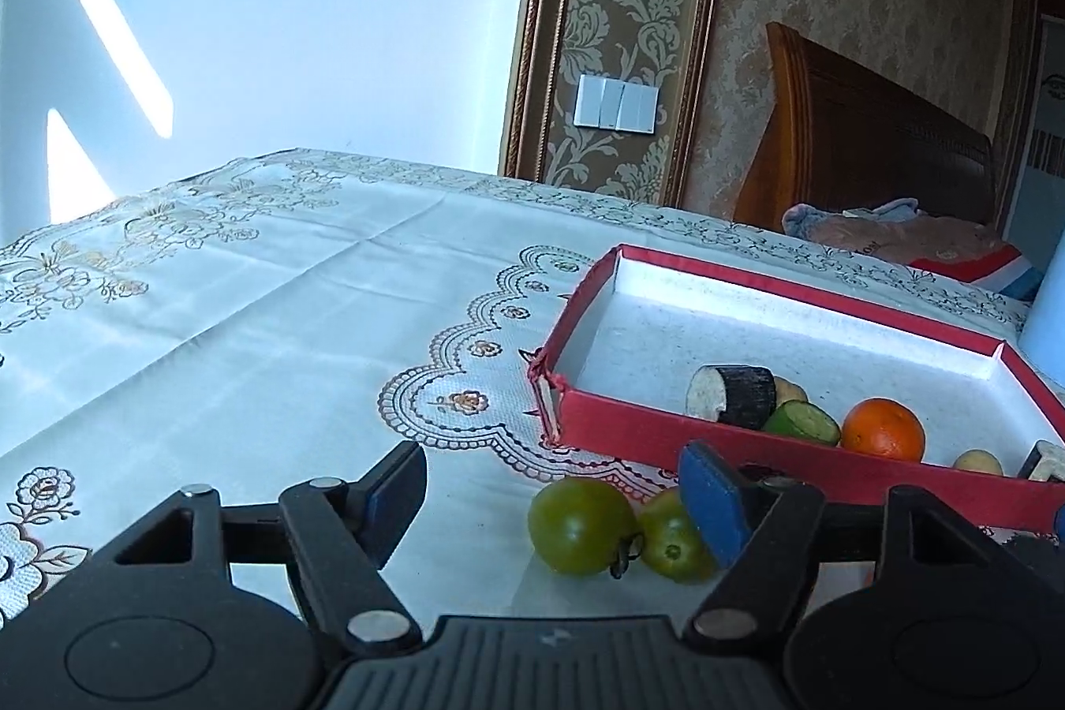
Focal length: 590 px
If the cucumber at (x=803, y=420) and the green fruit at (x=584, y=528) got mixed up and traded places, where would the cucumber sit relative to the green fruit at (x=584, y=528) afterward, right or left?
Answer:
left
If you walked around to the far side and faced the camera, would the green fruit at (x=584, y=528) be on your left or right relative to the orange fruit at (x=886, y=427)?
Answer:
right
